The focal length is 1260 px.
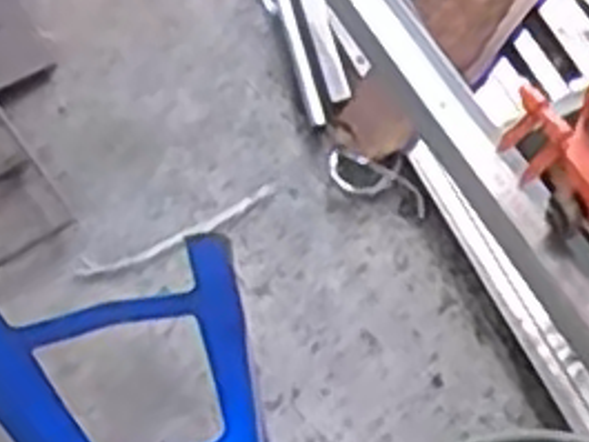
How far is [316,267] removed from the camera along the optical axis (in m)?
1.904

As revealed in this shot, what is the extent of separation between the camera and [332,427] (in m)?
1.695

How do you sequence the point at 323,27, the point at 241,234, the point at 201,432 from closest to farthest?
the point at 201,432, the point at 241,234, the point at 323,27

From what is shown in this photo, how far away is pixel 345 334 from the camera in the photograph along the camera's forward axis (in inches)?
71.72

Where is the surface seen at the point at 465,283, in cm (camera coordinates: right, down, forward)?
(24.4, 8.9, 178.4)

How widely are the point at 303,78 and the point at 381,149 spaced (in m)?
0.201

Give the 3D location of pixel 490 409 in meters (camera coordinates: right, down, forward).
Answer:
(0.263, 0.254, 1.683)

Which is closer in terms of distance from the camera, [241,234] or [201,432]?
[201,432]

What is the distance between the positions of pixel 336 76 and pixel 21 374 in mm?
860

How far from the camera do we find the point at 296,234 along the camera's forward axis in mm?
1932

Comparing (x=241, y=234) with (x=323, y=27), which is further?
(x=323, y=27)

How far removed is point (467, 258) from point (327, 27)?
0.569m

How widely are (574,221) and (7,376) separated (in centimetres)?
77.0

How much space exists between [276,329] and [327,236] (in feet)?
0.593

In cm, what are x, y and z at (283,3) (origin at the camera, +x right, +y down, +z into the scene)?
(-1.9, -39.3, 228.2)

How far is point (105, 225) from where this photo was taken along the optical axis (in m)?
1.941

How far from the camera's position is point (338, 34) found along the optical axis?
2166 mm

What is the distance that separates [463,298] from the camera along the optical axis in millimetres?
1774

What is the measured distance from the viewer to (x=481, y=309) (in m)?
1.764

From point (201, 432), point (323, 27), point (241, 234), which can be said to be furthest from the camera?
point (323, 27)

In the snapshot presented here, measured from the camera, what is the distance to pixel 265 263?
1916 mm

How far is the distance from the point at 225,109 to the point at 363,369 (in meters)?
0.611
